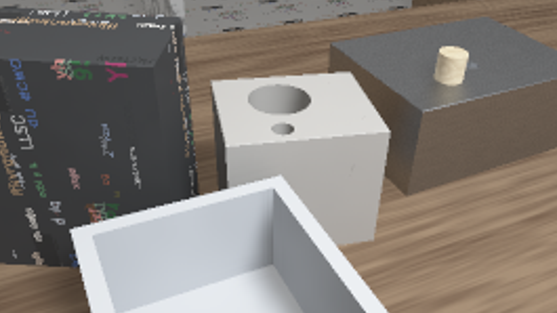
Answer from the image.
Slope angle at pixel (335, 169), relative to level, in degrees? ~90 degrees
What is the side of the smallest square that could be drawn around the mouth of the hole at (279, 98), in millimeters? ~35 mm
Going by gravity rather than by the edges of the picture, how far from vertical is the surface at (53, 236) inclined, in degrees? ~0 degrees
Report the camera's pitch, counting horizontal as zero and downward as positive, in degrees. ~34 degrees
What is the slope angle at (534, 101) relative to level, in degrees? ~90 degrees
